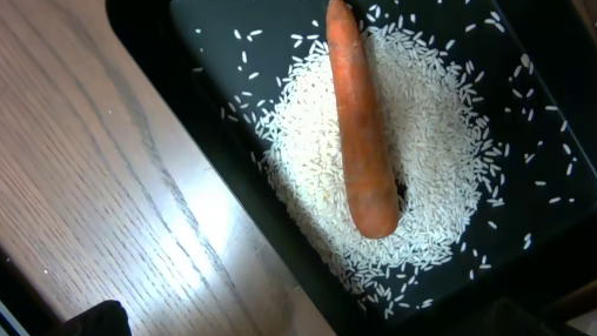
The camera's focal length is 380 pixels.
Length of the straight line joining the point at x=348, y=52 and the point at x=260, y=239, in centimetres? around 12.8 centimetres
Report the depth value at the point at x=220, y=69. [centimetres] around 23.2 centimetres
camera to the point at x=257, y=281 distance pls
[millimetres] around 256 millimetres
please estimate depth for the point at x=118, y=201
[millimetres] around 257 millimetres
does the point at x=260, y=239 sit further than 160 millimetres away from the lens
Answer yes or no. yes
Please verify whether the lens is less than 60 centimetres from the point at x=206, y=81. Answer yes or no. yes
